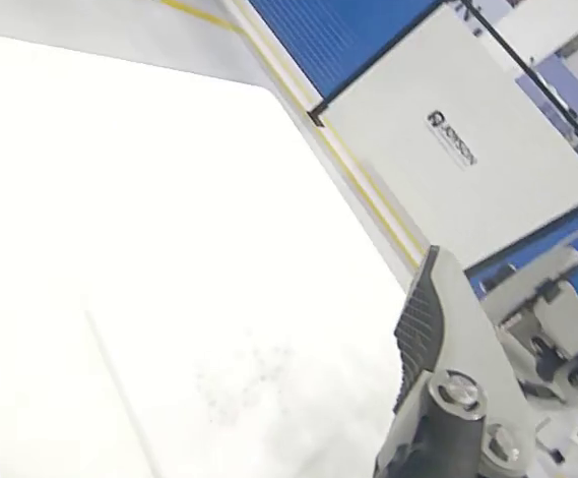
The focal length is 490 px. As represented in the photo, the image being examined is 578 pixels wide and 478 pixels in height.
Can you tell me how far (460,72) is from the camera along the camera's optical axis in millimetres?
3019

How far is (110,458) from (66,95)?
31.3cm

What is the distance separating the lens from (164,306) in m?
0.376

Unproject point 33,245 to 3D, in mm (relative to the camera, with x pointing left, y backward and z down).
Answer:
(172, -304, 5)

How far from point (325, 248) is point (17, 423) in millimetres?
490

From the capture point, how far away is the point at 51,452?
24.9 cm

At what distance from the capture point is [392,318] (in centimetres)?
74.7

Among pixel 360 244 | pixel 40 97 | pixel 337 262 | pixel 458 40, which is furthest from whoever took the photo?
pixel 458 40

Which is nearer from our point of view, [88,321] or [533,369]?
[88,321]

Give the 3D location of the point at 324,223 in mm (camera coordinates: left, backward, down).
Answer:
(-50, -724, -23)

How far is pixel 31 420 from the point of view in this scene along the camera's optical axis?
0.248 m

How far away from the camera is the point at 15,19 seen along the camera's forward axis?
1.531m

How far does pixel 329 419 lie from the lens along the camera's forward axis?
0.479m

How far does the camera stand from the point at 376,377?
23.74 inches

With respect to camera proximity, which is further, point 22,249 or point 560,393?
point 560,393

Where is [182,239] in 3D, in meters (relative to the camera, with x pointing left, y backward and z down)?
(0.097, -0.439, 0.001)

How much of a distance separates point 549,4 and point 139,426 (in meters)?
7.218

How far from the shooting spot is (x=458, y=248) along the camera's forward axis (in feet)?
10.514

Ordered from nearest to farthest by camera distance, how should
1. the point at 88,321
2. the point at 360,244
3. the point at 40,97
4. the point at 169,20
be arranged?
the point at 88,321
the point at 40,97
the point at 360,244
the point at 169,20

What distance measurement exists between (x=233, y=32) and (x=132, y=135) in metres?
3.071

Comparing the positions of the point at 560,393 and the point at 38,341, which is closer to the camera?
the point at 38,341

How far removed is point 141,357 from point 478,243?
3.072 metres

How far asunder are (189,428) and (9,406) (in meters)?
0.130
